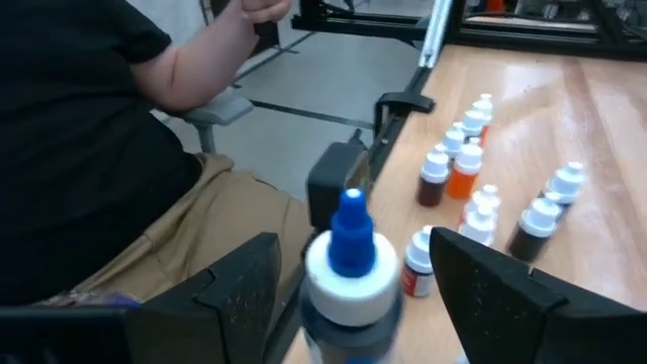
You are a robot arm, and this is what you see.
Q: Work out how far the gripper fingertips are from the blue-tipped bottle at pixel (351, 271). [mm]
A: around 21 mm
